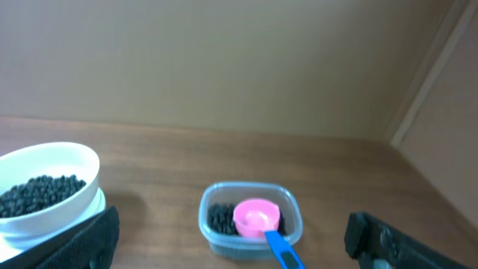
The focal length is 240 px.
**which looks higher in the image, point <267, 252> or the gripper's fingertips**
the gripper's fingertips

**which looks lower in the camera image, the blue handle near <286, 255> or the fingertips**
the blue handle near <286, 255>

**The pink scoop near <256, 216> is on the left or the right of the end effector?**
right

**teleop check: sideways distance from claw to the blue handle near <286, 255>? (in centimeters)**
6.3 cm to the right

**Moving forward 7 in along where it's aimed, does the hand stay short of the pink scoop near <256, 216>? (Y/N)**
Y

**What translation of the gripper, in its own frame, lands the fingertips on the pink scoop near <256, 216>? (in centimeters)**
3.2 cm to the right, then 22.5 cm down, then 24.3 cm forward

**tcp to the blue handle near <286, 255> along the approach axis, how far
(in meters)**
~0.145 m

